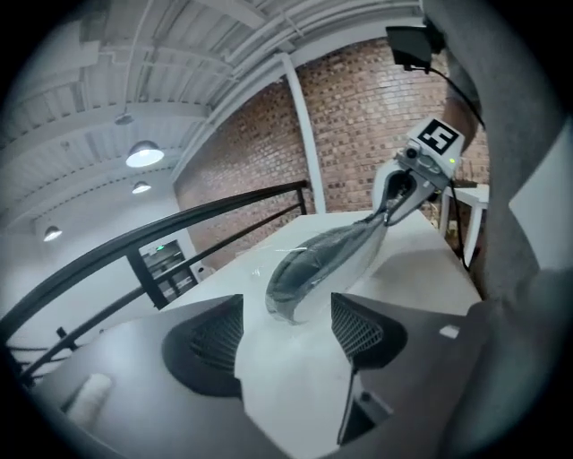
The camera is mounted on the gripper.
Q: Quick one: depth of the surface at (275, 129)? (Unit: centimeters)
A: It's 146.0 cm away.
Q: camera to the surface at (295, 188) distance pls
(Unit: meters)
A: Estimated at 1.329 m.
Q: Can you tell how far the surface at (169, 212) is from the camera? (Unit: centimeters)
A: 422.8 cm or so.
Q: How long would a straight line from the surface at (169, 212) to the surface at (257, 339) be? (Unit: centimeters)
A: Somewhere around 605.8 cm.
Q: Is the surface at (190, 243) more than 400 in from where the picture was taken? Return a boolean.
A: false
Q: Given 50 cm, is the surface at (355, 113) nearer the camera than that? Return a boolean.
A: false
